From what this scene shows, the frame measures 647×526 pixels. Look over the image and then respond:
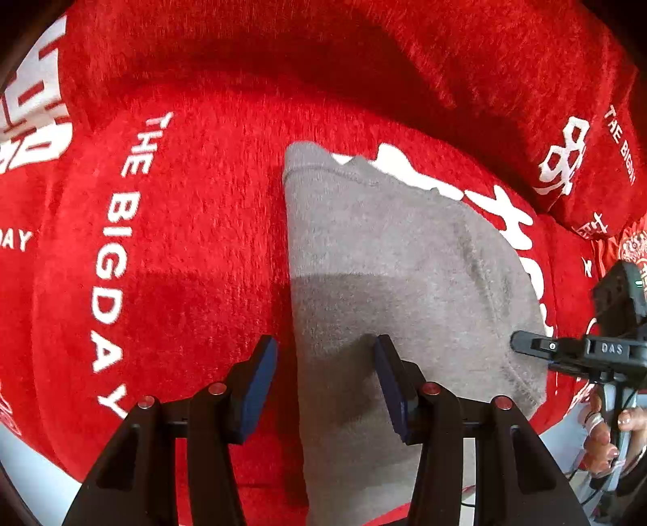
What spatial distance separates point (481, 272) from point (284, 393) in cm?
16.9

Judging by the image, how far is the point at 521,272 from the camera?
0.184 meters

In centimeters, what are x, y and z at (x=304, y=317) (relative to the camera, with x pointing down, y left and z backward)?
(2.1, 1.0, -12.7)

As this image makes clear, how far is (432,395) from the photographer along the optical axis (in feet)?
0.216

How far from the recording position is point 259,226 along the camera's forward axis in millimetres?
181

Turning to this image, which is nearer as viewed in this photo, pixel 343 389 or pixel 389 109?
pixel 343 389

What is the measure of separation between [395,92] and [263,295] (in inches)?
9.33

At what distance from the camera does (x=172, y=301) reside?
15.1 cm

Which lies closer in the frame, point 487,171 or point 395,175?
point 395,175

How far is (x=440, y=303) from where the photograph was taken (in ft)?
0.469

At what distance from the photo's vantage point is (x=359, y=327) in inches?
4.82

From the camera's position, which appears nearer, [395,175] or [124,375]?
[124,375]

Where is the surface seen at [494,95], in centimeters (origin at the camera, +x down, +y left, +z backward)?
(-19.1, -18.1, -16.6)

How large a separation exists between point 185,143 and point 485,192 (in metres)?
0.356

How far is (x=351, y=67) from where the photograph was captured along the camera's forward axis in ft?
0.582

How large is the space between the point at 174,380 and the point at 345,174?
0.183 meters

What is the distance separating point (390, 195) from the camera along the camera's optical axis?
0.161 meters

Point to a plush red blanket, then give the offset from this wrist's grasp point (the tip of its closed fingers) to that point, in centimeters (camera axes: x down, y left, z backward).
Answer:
(194,251), offset (-5.2, 9.4, -3.3)
